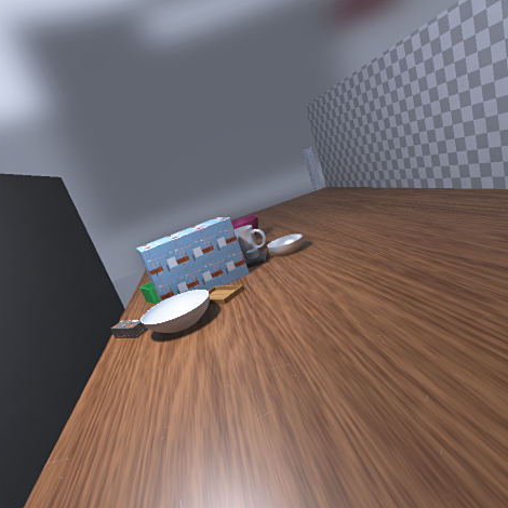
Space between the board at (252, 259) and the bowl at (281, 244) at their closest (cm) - 1.3 centimeters
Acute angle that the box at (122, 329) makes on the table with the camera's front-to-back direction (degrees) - 54 degrees
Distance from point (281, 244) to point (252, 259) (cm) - 10.2 centimeters
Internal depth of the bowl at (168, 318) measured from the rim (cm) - 3.7 centimeters
